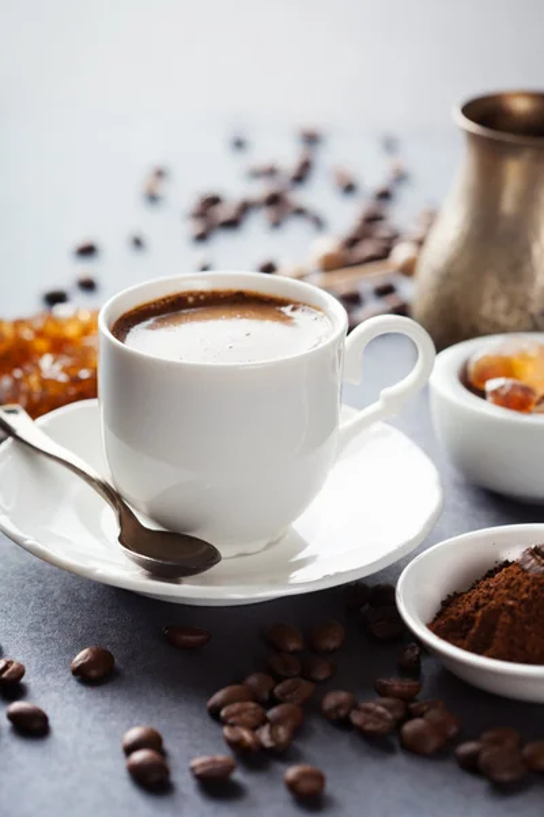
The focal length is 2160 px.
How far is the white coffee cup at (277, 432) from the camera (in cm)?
57.6
